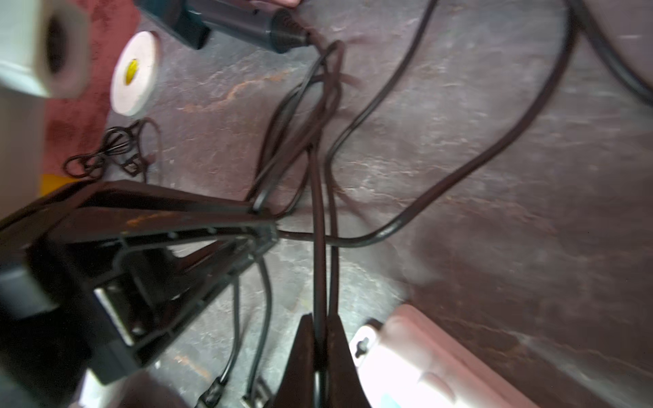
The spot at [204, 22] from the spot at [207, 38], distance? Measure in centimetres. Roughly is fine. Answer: Close to 5 cm.
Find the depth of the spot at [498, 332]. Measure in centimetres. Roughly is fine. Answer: It's 12 cm away.
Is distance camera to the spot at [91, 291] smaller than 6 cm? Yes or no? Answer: No.
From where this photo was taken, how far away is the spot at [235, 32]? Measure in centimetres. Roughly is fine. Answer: It's 22 cm away.
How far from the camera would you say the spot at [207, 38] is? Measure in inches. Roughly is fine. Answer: Roughly 11 in.
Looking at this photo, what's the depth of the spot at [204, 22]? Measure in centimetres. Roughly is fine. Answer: Roughly 24 cm from the viewpoint.
